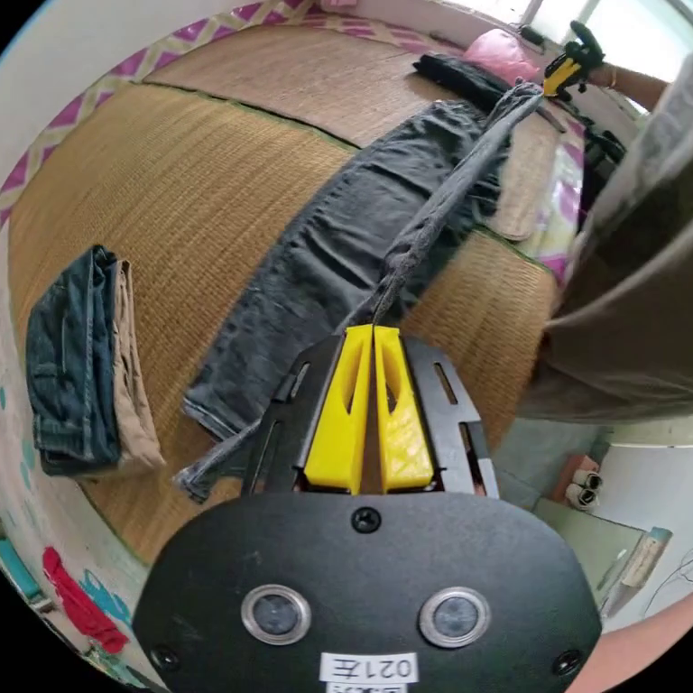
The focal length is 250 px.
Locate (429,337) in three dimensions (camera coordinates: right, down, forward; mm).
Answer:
(131, -14, 391)

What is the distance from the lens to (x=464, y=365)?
0.400 meters

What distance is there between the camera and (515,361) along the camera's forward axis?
40.1 centimetres

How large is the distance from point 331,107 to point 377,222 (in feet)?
1.583

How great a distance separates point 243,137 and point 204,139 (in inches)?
5.05

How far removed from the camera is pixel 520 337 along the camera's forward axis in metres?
0.410

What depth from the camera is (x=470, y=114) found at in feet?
1.778

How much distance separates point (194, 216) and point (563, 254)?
0.916 metres

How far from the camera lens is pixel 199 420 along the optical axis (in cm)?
37.3

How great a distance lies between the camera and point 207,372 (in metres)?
0.390

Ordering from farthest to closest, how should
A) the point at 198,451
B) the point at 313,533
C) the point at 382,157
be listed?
the point at 382,157
the point at 198,451
the point at 313,533

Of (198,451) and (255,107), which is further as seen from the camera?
(255,107)

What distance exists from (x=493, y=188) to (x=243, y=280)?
23.50 inches

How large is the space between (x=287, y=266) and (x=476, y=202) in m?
0.440

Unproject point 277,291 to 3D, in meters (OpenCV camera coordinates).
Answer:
(-0.119, -0.091, 0.422)

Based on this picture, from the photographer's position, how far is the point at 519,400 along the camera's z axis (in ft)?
1.245

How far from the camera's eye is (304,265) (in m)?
0.432

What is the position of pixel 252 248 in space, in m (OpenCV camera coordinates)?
(-0.179, -0.178, 0.439)

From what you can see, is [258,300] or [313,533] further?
[258,300]

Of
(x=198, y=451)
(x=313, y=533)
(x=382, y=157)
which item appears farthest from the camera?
(x=382, y=157)

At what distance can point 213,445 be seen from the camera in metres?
0.383

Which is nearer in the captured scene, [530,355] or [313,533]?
[313,533]

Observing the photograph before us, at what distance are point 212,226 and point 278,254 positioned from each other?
0.568ft
